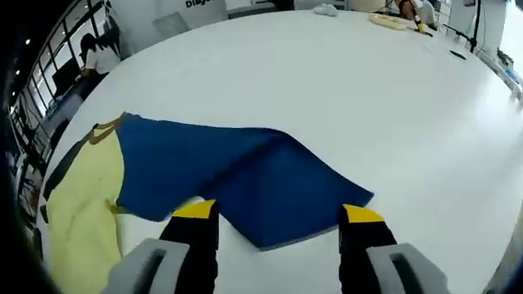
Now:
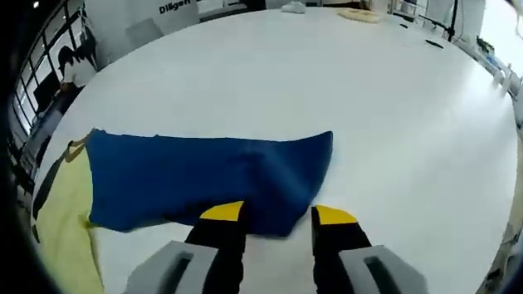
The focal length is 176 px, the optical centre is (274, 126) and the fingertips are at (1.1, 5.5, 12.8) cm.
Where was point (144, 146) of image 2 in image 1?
[179, 132]
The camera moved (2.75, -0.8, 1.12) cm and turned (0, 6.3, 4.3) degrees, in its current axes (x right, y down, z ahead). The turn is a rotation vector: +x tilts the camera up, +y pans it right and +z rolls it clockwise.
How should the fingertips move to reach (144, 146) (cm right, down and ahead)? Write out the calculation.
Same point in image 1: (179, 132)
Lens distortion: too large to triangulate
Depth ~ 17.7 cm
Right of the camera ~ -16.5 cm
Down from the camera ~ 2.6 cm
Offset = (right, down, depth) - fingertips = (-16.5, 2.6, 17.7) - (1.1, 5.5, 12.8) = (-17.6, -2.9, 4.9) cm
Is that point where the fingertips would close? no
